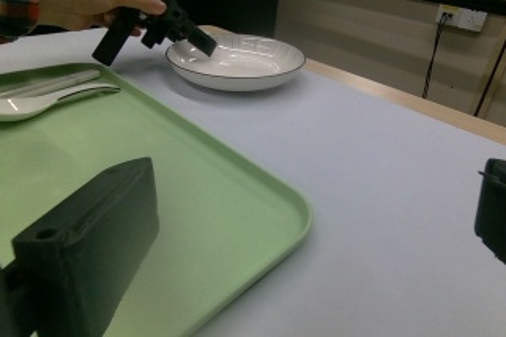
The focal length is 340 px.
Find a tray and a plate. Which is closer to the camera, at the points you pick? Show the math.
Tray: at (235, 216), depth ≈ 23.7 cm
Plate: at (254, 63), depth ≈ 49.6 cm
Depths: 23.7 < 49.6
Closer to the camera: tray
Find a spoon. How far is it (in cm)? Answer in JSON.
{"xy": [14, 109], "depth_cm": 31.1}
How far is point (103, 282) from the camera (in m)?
0.07
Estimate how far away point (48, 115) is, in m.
0.33
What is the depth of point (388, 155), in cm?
32.7
